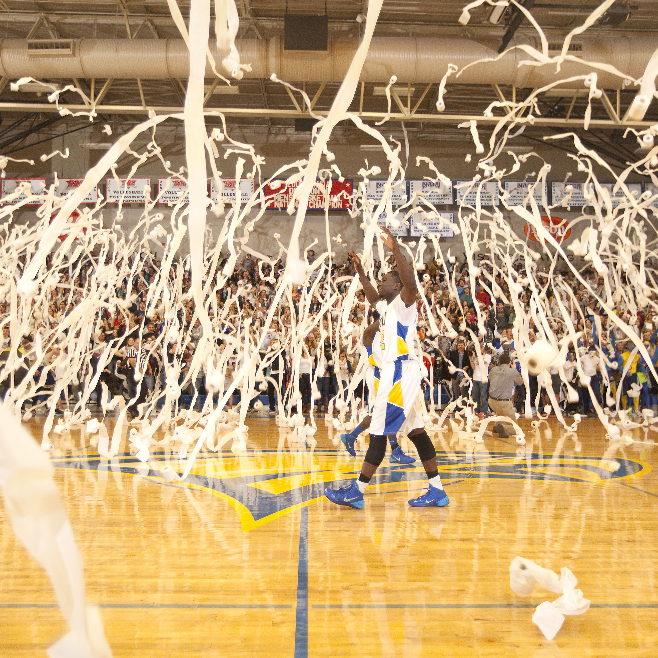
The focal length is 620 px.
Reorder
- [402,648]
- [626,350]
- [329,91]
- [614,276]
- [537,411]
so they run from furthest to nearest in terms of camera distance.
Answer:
[329,91]
[626,350]
[537,411]
[614,276]
[402,648]

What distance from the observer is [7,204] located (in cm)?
1537

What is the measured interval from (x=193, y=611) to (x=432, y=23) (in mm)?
12320

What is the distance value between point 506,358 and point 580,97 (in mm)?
8961

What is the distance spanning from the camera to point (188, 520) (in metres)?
3.51

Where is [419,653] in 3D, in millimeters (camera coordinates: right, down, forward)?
(282, 1008, 1919)

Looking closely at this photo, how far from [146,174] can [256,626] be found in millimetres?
15702

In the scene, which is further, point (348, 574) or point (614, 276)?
point (614, 276)

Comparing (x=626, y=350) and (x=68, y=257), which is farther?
(x=68, y=257)

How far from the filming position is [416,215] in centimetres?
1633

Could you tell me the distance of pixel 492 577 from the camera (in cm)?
257

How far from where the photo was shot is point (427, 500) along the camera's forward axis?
378cm

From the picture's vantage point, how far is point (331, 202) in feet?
52.8

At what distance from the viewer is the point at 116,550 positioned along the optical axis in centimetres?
294

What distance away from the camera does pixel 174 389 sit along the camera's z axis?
4.18m

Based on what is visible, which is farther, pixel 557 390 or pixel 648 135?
pixel 557 390

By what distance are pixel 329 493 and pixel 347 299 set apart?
2095 mm

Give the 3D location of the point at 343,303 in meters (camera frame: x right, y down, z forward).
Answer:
(0.15, -0.27, 6.34)

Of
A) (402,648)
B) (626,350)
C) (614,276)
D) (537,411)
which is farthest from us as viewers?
(626,350)

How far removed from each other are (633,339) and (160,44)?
1036 cm

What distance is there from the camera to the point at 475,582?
99.0 inches

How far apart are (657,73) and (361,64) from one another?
90 centimetres

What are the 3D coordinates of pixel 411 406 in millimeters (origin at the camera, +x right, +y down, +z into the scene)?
(491, 463, 3689)
